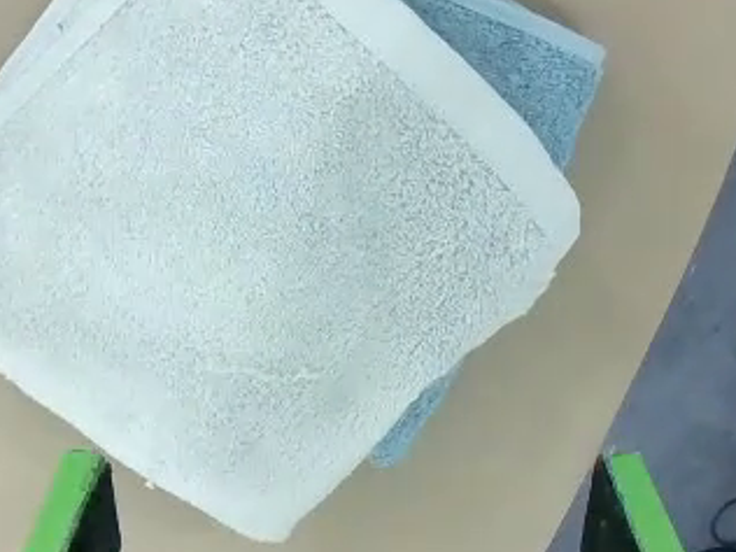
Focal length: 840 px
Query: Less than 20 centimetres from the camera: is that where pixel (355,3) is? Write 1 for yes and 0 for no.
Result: 0
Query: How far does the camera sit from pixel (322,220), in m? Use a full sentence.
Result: Pixel (322,220) sits 0.283 metres from the camera.
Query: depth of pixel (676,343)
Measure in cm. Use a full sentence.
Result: From the viewpoint of this photo, pixel (676,343) is 136.4 centimetres away.
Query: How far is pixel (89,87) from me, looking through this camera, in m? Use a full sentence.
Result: Pixel (89,87) sits 0.266 metres from the camera.
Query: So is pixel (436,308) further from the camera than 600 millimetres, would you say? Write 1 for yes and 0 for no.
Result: 0
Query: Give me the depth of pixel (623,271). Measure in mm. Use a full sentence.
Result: From the viewpoint of this photo, pixel (623,271) is 338 millimetres away.
